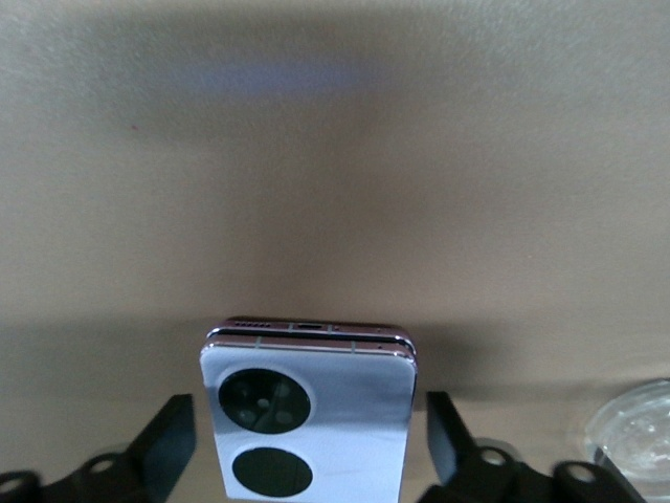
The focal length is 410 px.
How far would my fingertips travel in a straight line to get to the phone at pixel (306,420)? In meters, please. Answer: Roughly 0.016m
